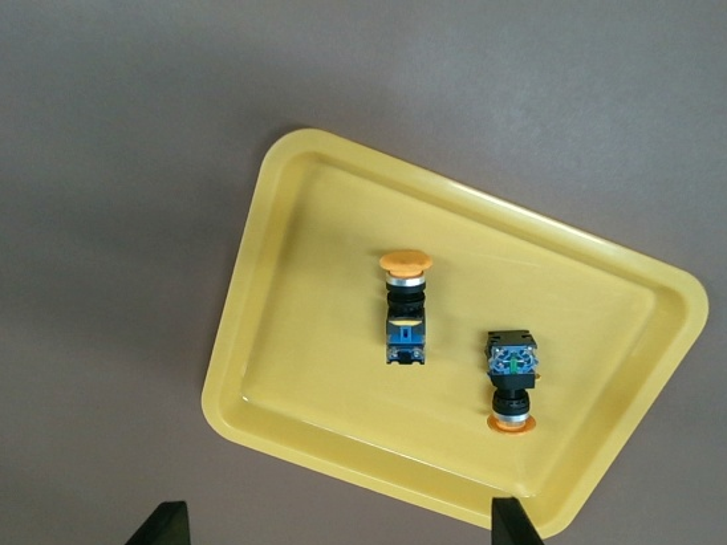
The yellow tray measures 0.33 m across.
Relative to the camera, the yellow tray sits at a depth of 0.45 m.
